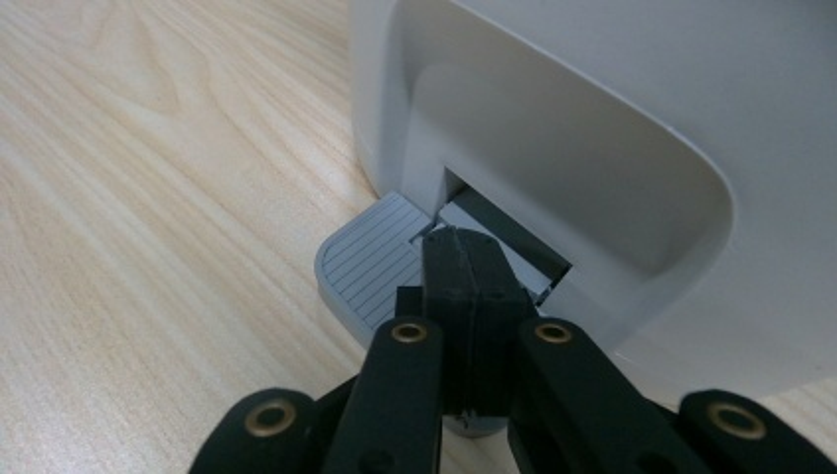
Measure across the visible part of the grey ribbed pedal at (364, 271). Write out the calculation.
True size: about 3.7 cm
Endpoints: (332, 310), (418, 209)
Size in the image = sqrt((418 - 332)^2 + (310 - 209)^2) = 133 px
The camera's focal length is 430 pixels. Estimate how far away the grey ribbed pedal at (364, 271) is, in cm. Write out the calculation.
Depth = focal length * true size / size in the image = 430 * 3.7 / 133 = 12.0 cm
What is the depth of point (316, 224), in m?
0.134
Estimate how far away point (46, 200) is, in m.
0.126
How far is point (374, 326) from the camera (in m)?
0.101
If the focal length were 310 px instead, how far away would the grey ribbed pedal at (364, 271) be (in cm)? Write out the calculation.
Depth = focal length * true size / size in the image = 310 * 3.7 / 133 = 8.6 cm
